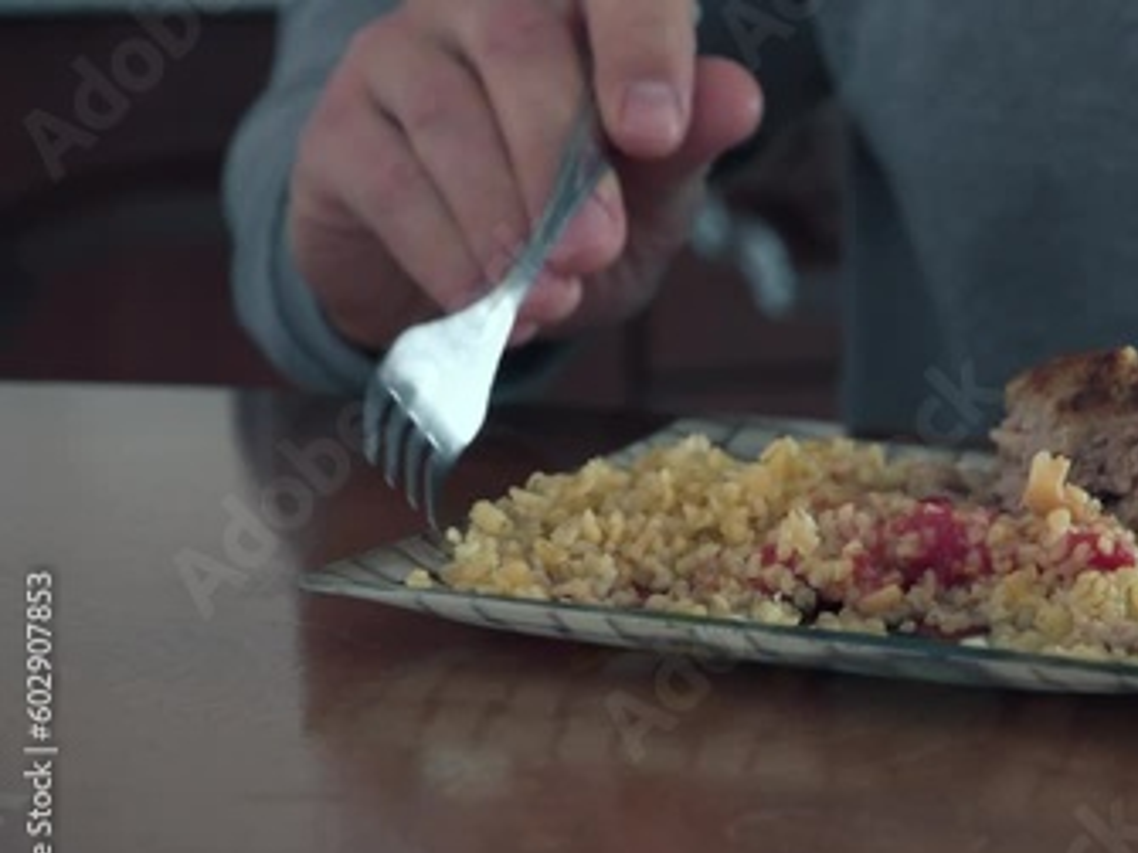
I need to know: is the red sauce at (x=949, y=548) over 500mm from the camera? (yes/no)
Yes.
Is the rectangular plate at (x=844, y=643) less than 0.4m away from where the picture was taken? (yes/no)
No.
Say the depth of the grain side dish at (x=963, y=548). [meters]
About 0.899m.
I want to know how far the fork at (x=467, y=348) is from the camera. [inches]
About 39.9in.
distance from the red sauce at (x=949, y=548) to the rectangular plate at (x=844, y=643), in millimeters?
About 71mm.
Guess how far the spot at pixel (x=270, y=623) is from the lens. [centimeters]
About 91.5cm.
